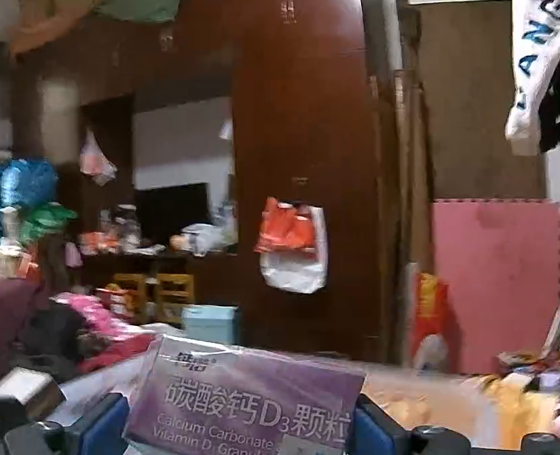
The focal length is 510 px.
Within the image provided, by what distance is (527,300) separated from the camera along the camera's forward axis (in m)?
2.45

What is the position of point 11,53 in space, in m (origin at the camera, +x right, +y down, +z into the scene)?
(-2.031, -1.405, 3.376)

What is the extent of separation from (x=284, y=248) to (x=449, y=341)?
1036 millimetres

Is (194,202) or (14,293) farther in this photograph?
(194,202)

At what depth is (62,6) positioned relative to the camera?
3.18m

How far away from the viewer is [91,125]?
10.533 ft

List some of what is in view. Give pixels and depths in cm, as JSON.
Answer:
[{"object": "dark wardrobe", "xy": [298, 155], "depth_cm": 254.6}, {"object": "pink foam mat", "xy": [495, 278], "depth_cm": 252.2}]

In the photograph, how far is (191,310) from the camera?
2.69m

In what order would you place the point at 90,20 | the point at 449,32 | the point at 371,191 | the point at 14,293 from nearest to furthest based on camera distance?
the point at 14,293 < the point at 371,191 < the point at 449,32 < the point at 90,20

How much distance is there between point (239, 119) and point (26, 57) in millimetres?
1935

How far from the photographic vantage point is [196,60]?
9.036 ft

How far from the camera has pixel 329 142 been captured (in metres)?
2.47

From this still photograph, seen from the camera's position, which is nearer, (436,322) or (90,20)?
(436,322)

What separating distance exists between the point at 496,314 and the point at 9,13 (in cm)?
425.9

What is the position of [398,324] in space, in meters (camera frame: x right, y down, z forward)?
(0.613, 0.490, 2.532)

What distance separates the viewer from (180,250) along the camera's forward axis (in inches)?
114.27

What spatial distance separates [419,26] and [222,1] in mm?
1136

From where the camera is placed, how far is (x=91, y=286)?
10.147 feet
